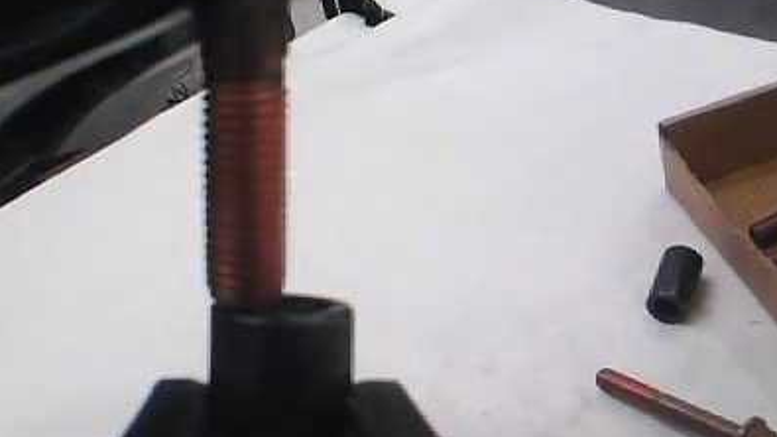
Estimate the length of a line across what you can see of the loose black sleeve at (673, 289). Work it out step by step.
Physical span ≈ 3.7 cm
Edge pixels: (663, 320), (688, 246)
Span in the image = √((688 - 663)² + (320 - 246)²) = 78 px
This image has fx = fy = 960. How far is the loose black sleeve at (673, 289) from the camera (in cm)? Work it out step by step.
Distance from the camera = focal length · physical span / span in the image = 960 · 3.7 / 78 = 45.5 cm
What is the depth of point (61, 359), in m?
0.550
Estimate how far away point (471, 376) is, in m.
0.441
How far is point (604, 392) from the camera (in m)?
0.410
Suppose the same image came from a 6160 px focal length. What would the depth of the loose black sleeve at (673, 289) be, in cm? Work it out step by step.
Distance from the camera = focal length · physical span / span in the image = 6160 · 3.7 / 78 = 292.2 cm
